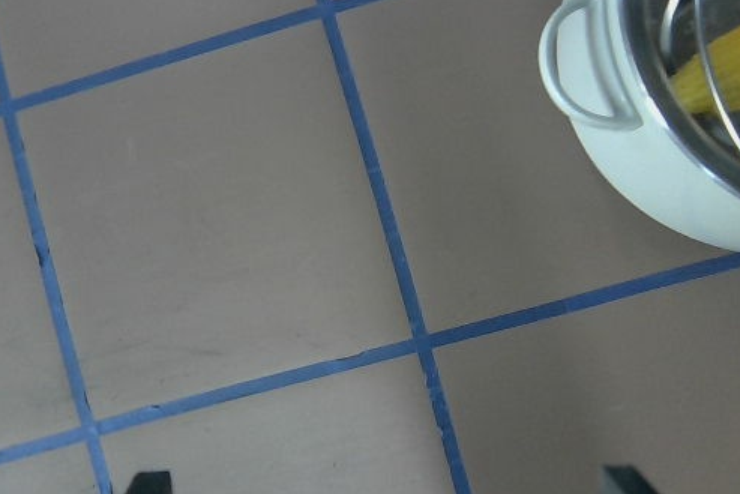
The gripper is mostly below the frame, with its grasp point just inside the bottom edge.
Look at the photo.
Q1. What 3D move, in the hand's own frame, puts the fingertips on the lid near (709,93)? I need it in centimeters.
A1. right by 19.1, up by 11.0, forward by 21.9

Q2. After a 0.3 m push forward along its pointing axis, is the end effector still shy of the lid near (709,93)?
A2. No.

